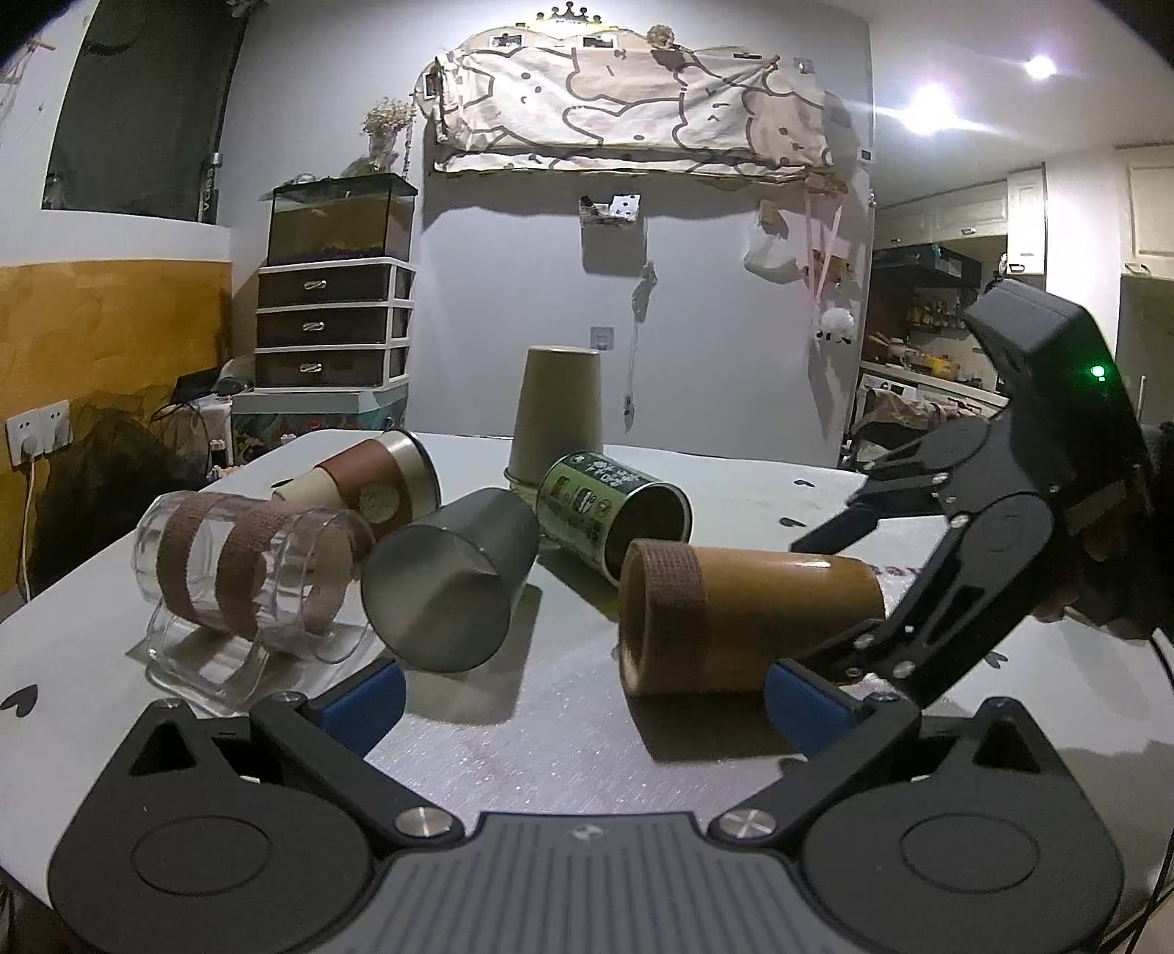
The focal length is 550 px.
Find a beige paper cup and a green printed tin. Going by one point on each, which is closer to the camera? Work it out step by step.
Beige paper cup: at (558, 419), depth ≈ 39.5 cm
Green printed tin: at (610, 507), depth ≈ 32.1 cm
Comparison: 32.1 < 39.5
Answer: green printed tin
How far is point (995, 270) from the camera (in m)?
2.073
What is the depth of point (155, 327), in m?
0.868
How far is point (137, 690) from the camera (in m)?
0.193
